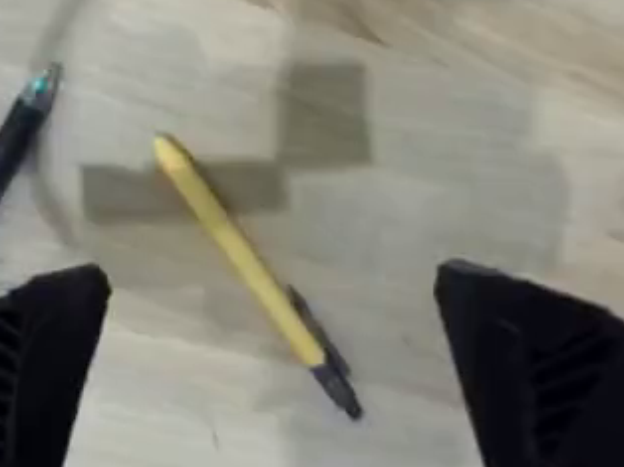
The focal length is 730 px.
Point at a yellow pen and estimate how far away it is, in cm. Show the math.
Location: (283, 303)
Endpoints: (160, 136), (360, 411)
Apparent size = √((360 − 160)² + (411 − 136)²) = 340 px
Real size ≈ 14.4 cm
Distance = focal length × real size ÷ apparent size = 730 × 14.4 ÷ 340 = 30.9 cm
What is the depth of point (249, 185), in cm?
28.5
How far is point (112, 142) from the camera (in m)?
0.28
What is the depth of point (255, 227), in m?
0.29
